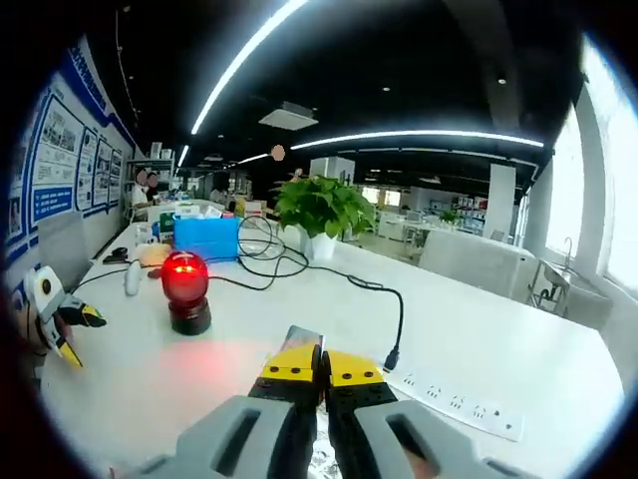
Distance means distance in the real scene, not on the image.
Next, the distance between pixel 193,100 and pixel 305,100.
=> 2.14 m
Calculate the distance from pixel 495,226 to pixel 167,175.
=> 7.64 m
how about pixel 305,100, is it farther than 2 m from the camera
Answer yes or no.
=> yes
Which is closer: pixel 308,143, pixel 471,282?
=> pixel 471,282
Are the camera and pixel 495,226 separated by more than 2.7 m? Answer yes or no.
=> yes
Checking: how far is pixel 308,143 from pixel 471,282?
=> 4.97 m
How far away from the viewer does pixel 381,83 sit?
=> 2.23 m
